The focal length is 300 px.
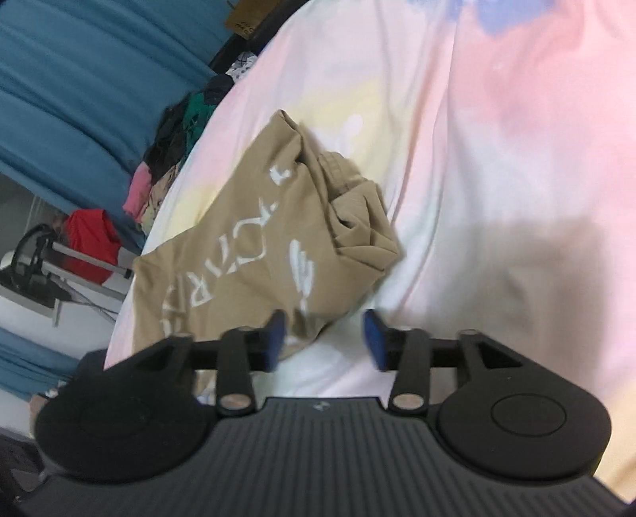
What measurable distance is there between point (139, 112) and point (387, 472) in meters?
1.684

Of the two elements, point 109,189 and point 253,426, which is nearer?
point 253,426

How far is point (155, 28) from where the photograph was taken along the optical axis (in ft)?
3.447

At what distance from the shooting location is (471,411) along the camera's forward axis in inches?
2.01

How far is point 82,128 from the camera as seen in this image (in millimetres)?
1046

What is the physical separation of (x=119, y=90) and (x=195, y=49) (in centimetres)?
47.5

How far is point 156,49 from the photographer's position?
1.150m

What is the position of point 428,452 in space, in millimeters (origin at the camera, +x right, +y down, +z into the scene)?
(21, 40, 45)

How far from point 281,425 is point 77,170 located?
168.4 cm

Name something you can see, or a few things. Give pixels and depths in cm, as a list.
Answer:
- red garment (87, 242): 94.2 cm

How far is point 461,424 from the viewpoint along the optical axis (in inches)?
1.90

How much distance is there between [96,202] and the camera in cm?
118.7

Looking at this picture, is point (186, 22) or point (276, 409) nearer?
point (276, 409)

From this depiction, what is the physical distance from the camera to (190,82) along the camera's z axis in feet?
4.434

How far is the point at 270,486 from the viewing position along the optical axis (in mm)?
40

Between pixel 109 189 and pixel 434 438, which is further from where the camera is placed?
pixel 109 189

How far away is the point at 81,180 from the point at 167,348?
1.627 meters

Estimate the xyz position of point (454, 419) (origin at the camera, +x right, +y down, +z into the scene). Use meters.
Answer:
(0.028, 0.036, 0.050)
